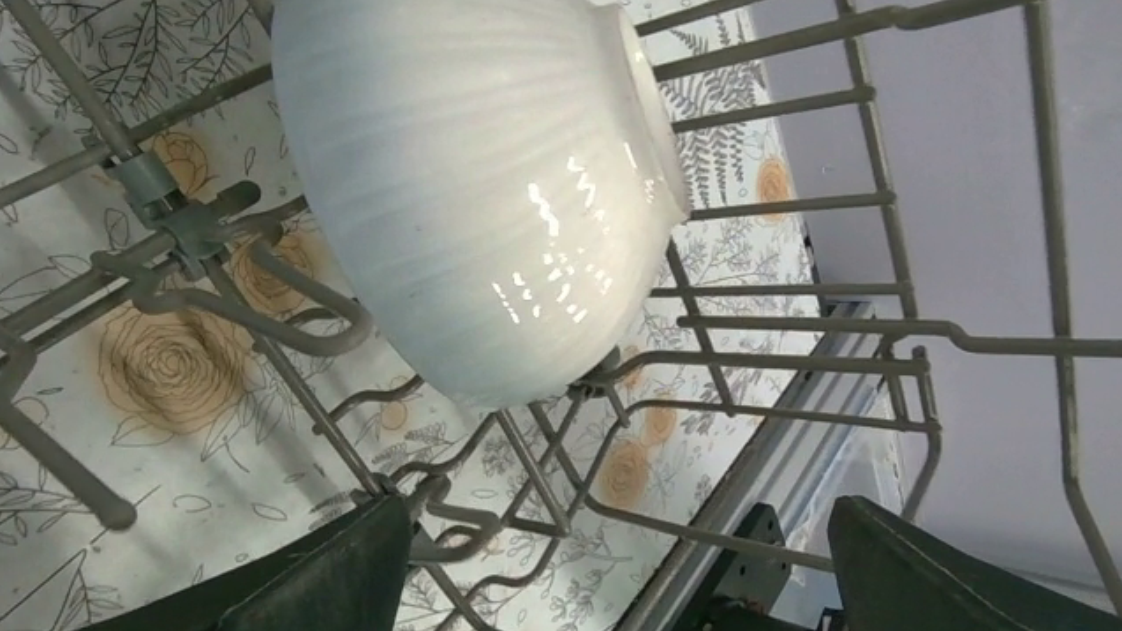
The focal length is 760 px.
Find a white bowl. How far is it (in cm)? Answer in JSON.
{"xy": [478, 126], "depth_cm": 14.9}
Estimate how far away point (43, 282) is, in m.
0.196
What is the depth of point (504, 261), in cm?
15.8
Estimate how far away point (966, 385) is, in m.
0.621
